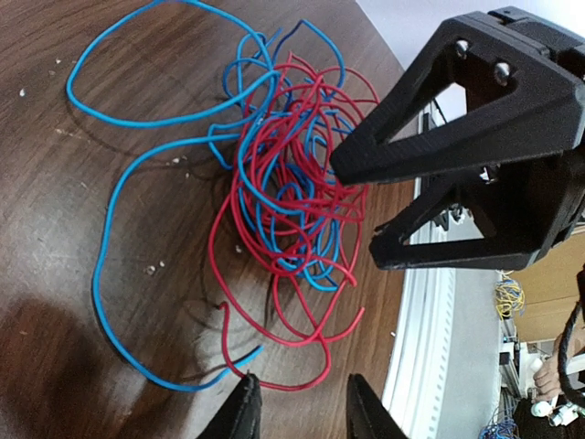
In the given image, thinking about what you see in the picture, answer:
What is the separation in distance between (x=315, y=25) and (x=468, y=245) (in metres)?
0.253

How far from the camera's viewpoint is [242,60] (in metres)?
0.151

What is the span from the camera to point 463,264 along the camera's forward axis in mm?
124

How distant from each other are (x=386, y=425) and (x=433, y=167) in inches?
2.73

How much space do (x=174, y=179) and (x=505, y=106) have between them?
125 mm

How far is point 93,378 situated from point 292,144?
12.7 cm

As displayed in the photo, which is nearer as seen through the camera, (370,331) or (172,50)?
(172,50)

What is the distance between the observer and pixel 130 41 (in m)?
0.116

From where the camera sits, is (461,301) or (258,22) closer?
(258,22)

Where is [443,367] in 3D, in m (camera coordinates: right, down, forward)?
(0.157, 0.151, 0.288)

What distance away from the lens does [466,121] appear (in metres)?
0.073

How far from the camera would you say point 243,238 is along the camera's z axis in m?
0.138

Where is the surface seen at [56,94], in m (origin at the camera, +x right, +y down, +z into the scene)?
(-0.098, -0.054, 0.089)

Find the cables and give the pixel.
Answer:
(292, 210)

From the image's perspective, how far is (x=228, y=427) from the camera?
61 millimetres

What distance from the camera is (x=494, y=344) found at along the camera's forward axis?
52.2 cm

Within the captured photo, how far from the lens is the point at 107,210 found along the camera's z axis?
0.100 meters

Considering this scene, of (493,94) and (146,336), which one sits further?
(146,336)
